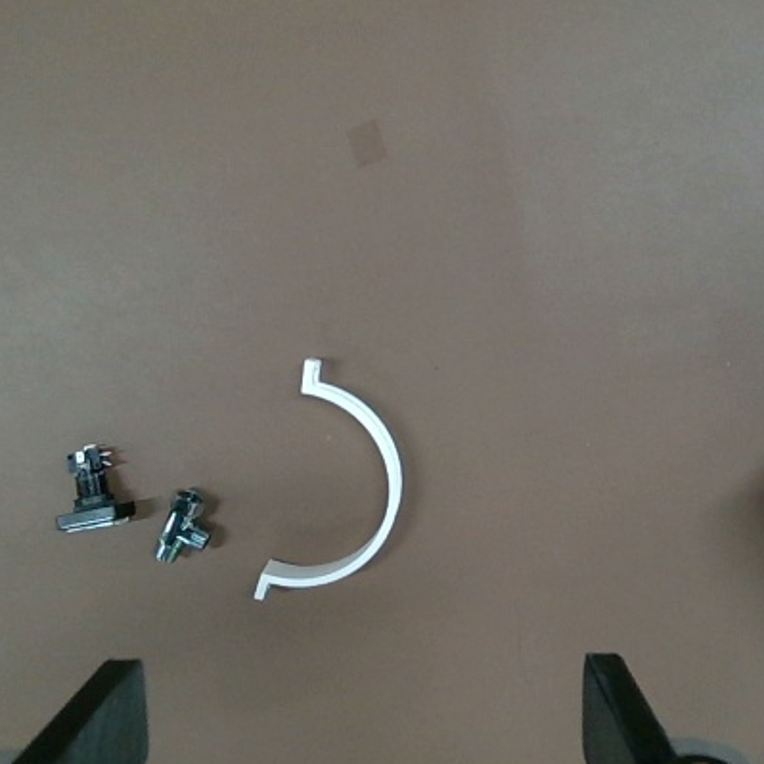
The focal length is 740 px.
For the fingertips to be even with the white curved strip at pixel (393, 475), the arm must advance 403mm.
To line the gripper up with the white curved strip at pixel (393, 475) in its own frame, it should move 7mm left and 36mm down.
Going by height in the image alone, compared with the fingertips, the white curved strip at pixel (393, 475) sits higher.
